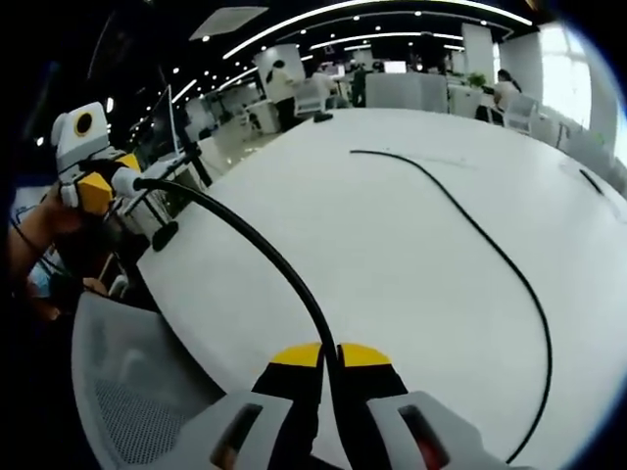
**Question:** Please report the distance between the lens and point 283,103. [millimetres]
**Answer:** 2807 mm

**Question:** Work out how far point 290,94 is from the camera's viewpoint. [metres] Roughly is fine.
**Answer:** 2.58 m

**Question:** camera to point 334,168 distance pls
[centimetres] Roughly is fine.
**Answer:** 47 cm

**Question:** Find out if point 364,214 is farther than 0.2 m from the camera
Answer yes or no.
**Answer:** Yes

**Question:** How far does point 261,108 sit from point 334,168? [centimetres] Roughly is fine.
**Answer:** 401 cm

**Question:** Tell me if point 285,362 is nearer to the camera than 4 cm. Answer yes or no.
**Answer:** No

